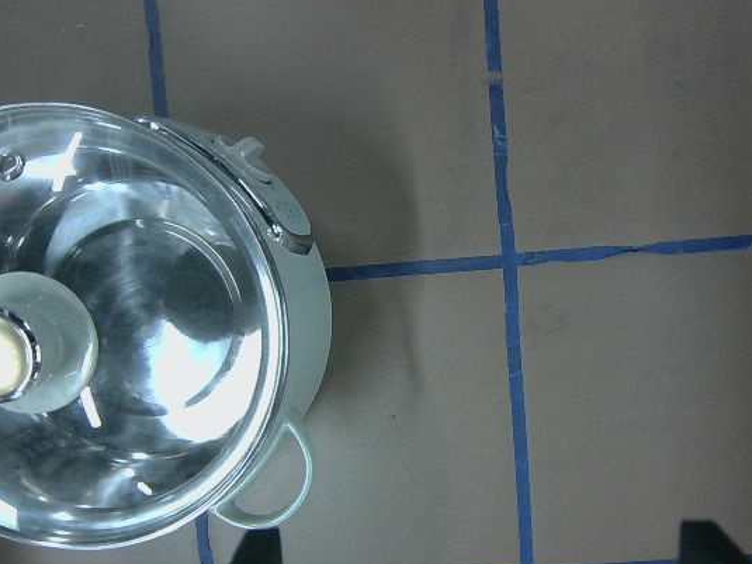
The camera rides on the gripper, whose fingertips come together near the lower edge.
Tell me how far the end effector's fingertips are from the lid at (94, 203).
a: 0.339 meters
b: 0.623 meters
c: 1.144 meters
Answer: a: 0.339 meters
